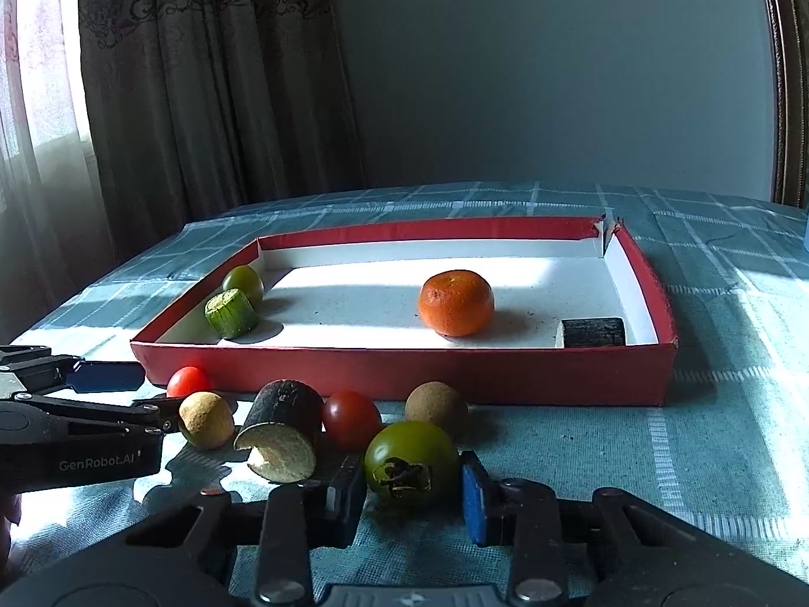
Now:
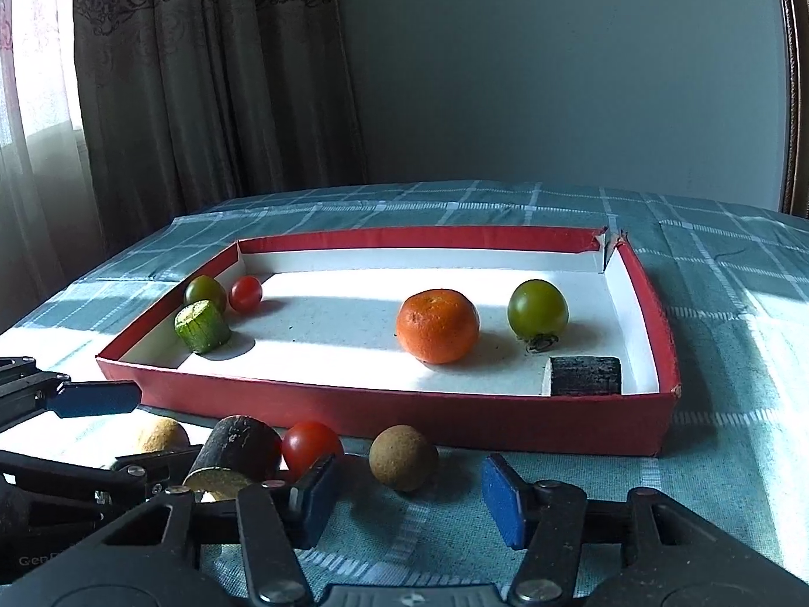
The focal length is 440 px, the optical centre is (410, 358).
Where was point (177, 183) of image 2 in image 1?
[183, 193]
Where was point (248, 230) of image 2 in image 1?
[261, 232]
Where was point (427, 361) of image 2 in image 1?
[448, 334]
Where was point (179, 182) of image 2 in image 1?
[185, 192]
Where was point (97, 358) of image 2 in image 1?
[132, 342]
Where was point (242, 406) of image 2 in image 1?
[283, 374]
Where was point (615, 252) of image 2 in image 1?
[613, 238]
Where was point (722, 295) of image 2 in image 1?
[714, 273]
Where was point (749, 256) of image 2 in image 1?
[739, 240]
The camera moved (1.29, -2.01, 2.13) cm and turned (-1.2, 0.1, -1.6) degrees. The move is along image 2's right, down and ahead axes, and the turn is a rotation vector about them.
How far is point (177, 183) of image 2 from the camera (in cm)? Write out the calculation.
Same point in image 1: (183, 193)
Lens distortion: too large to triangulate
Estimated depth ≈ 86.4 cm
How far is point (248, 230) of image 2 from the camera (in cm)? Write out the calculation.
Same point in image 1: (261, 232)
Lens distortion: too large to triangulate
Estimated depth ≈ 52.0 cm
